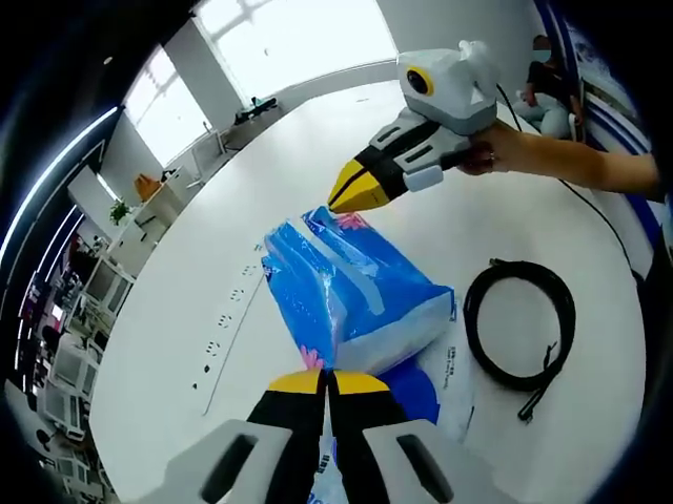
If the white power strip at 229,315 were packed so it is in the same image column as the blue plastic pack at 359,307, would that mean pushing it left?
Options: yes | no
no
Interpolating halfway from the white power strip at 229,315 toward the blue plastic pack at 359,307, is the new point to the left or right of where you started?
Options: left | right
right
